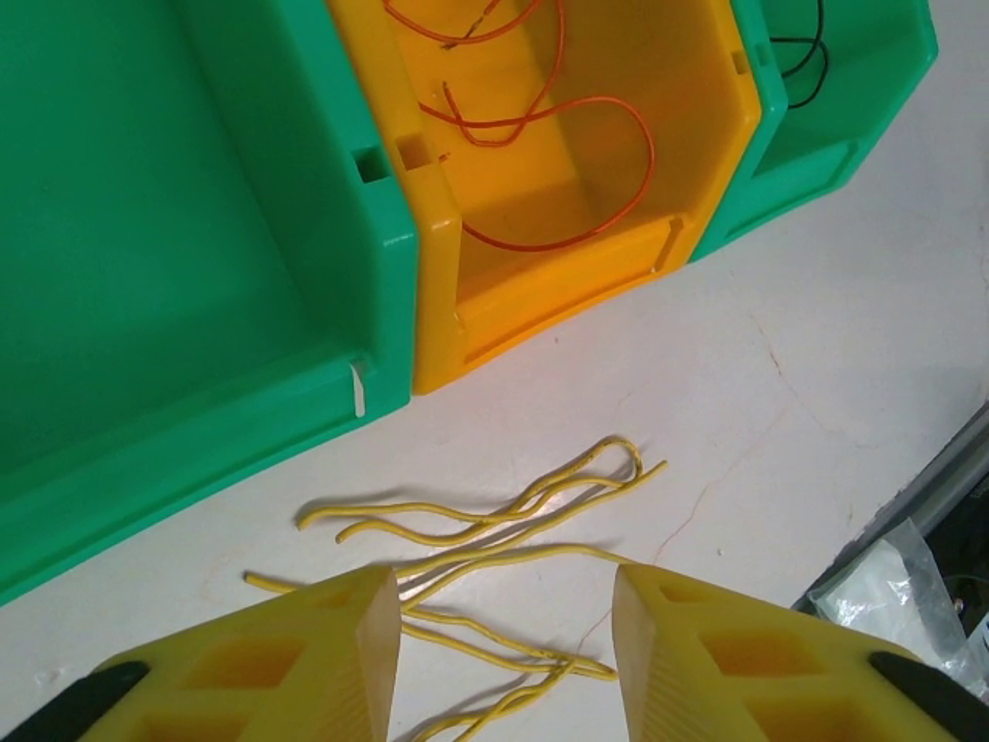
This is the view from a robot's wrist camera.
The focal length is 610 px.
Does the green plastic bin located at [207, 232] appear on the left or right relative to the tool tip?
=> Left for the green plastic bin located at [207, 232].
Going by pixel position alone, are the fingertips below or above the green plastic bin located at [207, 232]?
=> The fingertips appear below the green plastic bin located at [207, 232] in the photo.
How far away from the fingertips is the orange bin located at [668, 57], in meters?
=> My estimate: 0.171 m.
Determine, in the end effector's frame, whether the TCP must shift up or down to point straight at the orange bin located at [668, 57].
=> It's up.
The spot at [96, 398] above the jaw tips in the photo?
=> Yes.
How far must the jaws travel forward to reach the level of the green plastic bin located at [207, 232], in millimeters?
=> Around 107 mm to go.
